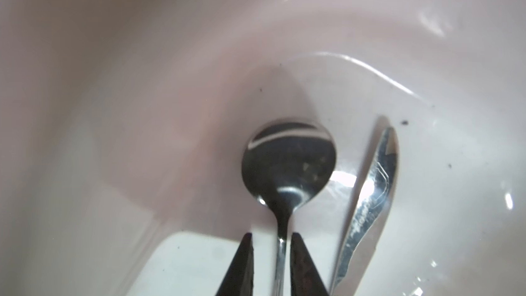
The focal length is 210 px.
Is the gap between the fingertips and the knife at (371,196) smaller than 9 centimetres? yes
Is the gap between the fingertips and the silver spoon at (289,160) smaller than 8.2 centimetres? yes
